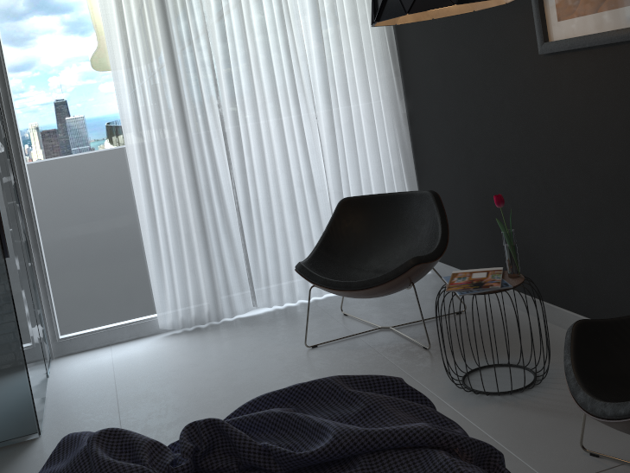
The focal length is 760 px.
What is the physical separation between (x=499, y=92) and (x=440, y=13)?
2.45 ft

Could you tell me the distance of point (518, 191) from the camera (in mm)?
3960

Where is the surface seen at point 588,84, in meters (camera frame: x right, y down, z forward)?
(1.16, -0.64, 3.23)

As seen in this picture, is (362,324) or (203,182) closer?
(362,324)

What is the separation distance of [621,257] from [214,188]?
2430mm

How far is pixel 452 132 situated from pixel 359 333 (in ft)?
4.26

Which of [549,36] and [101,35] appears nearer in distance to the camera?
[549,36]

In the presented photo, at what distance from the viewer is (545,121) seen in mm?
3592

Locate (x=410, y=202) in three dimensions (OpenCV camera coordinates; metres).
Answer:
(0.54, -0.19, 4.37)

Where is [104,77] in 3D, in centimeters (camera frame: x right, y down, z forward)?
(-129, -97, 457)

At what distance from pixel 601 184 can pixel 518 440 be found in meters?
1.17

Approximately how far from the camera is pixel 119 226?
4.72m

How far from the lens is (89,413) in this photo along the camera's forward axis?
3.71m

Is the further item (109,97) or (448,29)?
(109,97)

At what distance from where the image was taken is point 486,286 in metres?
3.16

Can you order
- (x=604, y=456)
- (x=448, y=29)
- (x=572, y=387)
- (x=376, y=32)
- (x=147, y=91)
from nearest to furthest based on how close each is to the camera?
1. (x=572, y=387)
2. (x=604, y=456)
3. (x=448, y=29)
4. (x=147, y=91)
5. (x=376, y=32)

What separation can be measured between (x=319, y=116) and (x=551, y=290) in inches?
72.0

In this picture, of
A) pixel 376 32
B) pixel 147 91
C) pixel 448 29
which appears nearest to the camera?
pixel 448 29

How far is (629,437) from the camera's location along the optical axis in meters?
2.74

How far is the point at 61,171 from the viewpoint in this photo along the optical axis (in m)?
4.57

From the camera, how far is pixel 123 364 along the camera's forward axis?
4.35m

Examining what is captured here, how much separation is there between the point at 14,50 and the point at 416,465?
12.4ft

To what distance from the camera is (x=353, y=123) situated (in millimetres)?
4969
